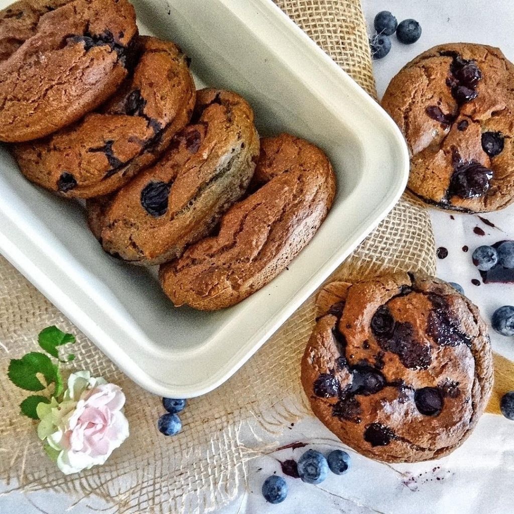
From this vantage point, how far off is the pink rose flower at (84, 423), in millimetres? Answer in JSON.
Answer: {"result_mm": 342}
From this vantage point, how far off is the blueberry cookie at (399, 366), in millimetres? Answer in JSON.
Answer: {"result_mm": 335}
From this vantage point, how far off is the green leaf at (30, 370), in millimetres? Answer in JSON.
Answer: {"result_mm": 347}
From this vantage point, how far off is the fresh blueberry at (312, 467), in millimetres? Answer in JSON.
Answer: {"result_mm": 378}
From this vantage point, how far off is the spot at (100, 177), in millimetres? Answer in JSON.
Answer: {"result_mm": 308}
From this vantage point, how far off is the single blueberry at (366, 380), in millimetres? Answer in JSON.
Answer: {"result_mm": 337}
